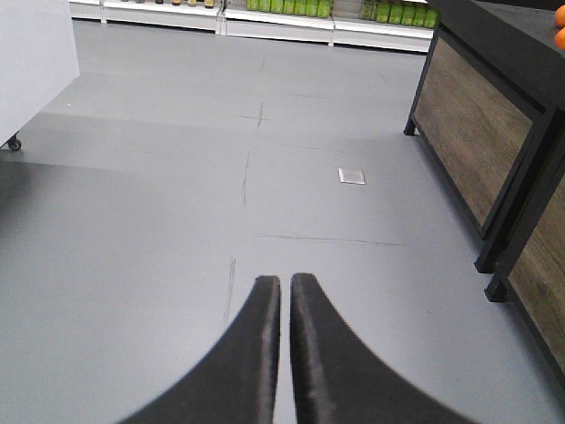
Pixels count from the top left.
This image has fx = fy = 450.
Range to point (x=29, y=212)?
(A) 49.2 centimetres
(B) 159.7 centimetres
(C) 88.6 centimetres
B
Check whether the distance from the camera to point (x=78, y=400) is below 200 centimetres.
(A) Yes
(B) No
A
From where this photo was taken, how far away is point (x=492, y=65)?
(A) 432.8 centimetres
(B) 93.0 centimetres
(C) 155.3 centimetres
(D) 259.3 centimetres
C
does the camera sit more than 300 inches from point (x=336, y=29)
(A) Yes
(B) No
B
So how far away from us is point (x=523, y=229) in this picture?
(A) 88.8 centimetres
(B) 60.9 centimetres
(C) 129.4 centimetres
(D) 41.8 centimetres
C
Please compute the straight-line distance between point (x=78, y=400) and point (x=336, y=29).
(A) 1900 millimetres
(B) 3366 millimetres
B
